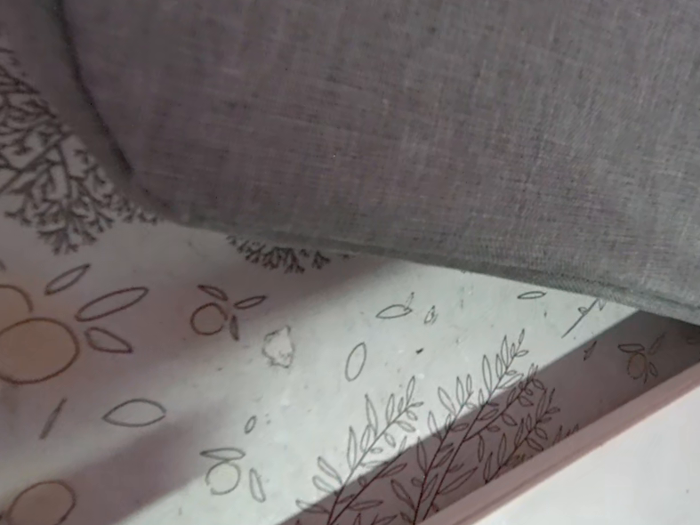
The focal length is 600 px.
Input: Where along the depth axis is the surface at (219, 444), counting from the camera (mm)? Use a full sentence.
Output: The camera's distance to the surface at (219, 444) comes out to 123 millimeters.
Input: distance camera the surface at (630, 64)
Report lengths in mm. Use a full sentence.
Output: The photo places the surface at (630, 64) at a depth of 101 millimeters.
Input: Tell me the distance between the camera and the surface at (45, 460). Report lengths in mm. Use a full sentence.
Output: In camera coordinates, the surface at (45, 460) has a depth of 115 millimeters.
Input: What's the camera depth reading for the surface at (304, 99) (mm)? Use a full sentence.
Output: Looking through the camera, the surface at (304, 99) is about 93 millimeters away.
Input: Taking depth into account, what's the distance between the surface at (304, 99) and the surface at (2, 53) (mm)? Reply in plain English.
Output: Straight-line distance, the surface at (304, 99) to the surface at (2, 53): 43 millimeters.
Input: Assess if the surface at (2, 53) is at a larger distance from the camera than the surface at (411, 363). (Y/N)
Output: N.
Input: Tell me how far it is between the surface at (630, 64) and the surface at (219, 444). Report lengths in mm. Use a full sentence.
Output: A straight line from the surface at (630, 64) to the surface at (219, 444) would be 100 millimeters long.
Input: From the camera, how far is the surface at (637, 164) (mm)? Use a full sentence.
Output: The camera is separated from the surface at (637, 164) by 107 millimeters.
